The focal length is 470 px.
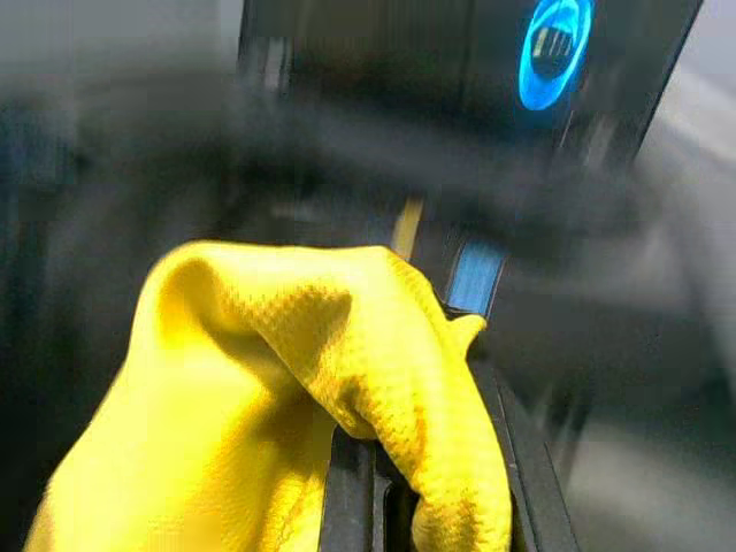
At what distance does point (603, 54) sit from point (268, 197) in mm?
365

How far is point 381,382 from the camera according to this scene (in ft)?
0.204

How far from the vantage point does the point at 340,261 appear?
0.071 meters

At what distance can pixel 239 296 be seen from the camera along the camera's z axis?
77 mm

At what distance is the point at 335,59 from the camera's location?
0.499m

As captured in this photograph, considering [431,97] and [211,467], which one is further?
[431,97]

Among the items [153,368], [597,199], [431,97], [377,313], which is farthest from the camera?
[431,97]

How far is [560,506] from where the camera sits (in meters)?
0.062

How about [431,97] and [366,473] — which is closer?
[366,473]

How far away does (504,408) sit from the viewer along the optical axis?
0.074 metres

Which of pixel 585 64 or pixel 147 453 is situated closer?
pixel 147 453

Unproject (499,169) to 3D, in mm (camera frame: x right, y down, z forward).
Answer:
(126, -95, 442)

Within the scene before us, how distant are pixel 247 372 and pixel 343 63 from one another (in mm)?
477

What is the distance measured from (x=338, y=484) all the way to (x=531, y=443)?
0.029 m

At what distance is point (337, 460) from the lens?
6.9cm

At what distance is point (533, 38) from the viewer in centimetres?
43.0

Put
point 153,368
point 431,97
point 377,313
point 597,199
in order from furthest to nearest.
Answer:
point 431,97
point 597,199
point 153,368
point 377,313

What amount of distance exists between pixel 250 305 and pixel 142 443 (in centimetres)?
3.3

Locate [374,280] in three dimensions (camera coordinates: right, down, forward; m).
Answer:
(0.001, 0.002, 0.068)

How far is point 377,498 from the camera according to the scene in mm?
63

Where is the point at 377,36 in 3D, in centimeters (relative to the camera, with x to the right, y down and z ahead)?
(1.0, -24.1, 47.9)

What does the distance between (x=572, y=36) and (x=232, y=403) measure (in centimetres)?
45.6

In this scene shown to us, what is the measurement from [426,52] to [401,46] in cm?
2.6
